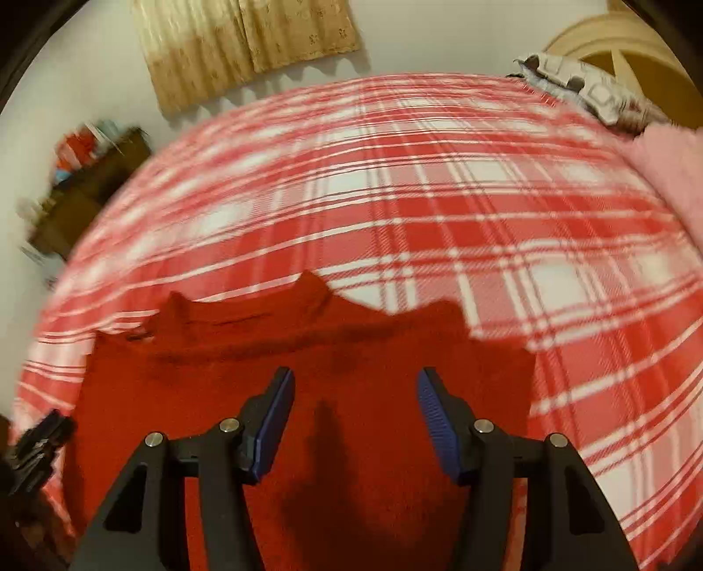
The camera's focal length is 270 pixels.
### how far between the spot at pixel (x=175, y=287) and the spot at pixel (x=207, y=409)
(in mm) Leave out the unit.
150

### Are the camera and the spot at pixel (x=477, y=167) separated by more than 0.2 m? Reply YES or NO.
YES

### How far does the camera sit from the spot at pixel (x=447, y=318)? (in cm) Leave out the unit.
16.5

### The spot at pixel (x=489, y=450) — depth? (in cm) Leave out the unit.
6.1

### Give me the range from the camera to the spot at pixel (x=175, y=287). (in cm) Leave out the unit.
24.1

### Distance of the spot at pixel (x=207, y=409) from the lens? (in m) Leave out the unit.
0.158

